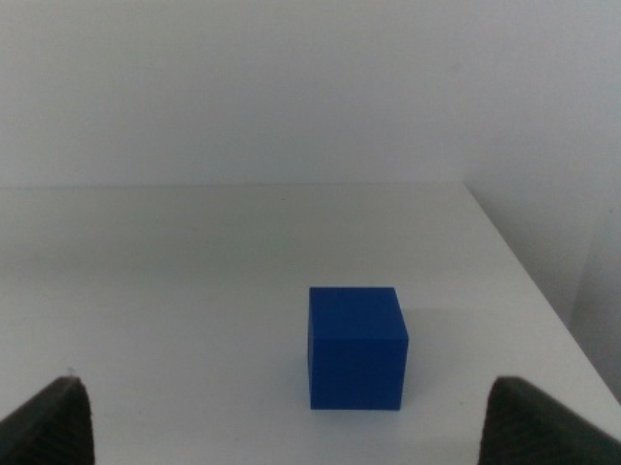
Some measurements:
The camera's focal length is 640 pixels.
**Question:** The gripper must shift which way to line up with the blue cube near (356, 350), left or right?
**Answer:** Right

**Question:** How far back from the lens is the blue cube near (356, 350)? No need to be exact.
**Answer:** 334mm

